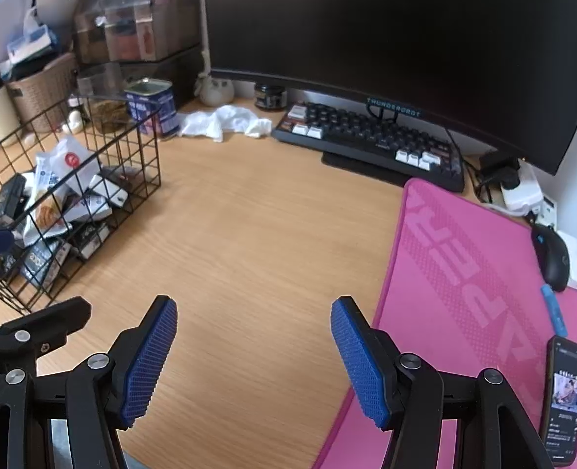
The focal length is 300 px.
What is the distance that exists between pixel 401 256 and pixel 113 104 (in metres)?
0.518

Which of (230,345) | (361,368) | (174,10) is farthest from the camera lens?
(174,10)

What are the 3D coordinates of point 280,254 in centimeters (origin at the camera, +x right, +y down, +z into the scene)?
(-0.8, 2.1, 31.2)

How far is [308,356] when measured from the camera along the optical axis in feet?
0.790

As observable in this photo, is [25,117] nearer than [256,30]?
No

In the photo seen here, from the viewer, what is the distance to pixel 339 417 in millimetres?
204

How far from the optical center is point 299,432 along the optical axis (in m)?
0.196

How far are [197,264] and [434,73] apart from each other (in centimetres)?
35.4

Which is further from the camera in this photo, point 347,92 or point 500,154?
point 500,154

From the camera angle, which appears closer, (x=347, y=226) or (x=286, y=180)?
(x=347, y=226)

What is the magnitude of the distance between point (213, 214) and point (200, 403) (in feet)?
0.694

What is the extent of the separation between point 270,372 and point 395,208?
25.6 cm

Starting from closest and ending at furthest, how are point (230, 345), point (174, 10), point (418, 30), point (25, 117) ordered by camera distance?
point (230, 345) → point (418, 30) → point (174, 10) → point (25, 117)

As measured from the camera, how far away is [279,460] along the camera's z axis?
17.9 cm

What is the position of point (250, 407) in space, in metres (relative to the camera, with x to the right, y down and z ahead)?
(-0.026, 0.135, 0.207)

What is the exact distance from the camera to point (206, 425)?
0.632 feet

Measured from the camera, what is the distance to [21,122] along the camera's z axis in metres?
0.465

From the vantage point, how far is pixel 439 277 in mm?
300

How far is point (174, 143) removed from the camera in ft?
1.465

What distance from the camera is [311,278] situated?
0.967 ft

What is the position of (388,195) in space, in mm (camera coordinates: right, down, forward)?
(136, -51, 391)

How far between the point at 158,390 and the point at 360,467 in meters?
0.172

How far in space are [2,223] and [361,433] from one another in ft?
1.393
